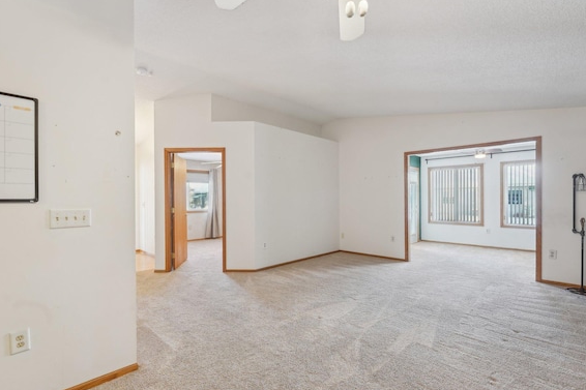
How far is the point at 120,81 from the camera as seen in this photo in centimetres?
198

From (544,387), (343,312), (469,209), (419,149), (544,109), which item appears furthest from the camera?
(469,209)

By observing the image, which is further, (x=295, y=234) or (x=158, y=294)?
(x=295, y=234)

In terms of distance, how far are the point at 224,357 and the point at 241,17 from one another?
264cm

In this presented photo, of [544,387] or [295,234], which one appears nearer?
[544,387]

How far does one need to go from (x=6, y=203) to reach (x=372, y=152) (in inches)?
218

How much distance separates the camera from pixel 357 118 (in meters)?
6.21

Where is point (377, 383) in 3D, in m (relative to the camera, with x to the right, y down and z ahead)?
(0.54, 1.22, 1.97)

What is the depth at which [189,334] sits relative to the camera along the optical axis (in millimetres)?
2616

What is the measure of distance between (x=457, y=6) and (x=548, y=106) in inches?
123

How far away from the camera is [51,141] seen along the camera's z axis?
1.72m

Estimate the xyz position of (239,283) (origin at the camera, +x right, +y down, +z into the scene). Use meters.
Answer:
(-0.74, 1.22, 4.14)

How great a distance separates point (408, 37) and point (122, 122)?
2.39 m

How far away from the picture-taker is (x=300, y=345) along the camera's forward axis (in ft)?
8.07

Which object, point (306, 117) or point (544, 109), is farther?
point (306, 117)

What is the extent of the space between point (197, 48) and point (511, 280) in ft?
17.0

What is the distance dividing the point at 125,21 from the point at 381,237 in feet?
17.3

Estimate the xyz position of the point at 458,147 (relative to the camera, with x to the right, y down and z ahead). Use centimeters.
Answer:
(274, -79, 519)

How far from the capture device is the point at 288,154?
5.41 m

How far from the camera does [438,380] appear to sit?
79.7 inches

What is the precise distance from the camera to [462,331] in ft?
9.07

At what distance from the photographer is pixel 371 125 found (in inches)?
239

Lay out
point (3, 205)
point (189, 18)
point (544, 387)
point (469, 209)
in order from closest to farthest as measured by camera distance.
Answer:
point (3, 205) < point (544, 387) < point (189, 18) < point (469, 209)
